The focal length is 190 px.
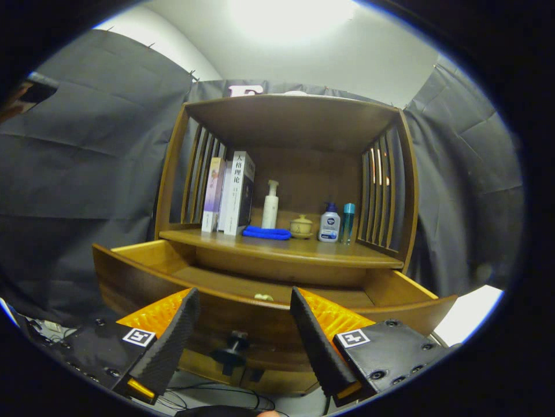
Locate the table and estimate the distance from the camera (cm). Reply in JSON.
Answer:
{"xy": [280, 251], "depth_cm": 37.1}

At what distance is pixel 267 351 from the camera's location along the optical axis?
0.527ft

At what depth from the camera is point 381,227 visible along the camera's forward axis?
44.6 cm

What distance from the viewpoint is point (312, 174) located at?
0.69 m

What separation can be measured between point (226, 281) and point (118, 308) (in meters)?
0.26

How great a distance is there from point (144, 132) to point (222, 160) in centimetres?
73.7

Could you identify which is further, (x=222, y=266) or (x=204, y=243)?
(x=222, y=266)

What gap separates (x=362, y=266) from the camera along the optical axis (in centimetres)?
31.6

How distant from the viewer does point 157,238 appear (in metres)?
0.36

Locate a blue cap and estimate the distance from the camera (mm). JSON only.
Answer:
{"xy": [330, 207], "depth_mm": 583}

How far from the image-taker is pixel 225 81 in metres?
1.36

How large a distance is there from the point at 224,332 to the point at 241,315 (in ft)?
0.14

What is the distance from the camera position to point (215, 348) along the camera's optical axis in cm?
16.7

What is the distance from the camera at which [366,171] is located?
0.61m

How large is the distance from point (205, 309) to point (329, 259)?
0.24 metres

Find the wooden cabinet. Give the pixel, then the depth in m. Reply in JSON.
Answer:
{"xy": [292, 174], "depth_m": 0.699}

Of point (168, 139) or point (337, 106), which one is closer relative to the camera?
point (337, 106)

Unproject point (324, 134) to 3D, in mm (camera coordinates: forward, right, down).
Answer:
(542, 152, -263)

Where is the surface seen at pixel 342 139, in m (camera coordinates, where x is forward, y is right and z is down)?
(0.559, 0.219, -0.255)

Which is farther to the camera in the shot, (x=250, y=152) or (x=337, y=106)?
(x=250, y=152)
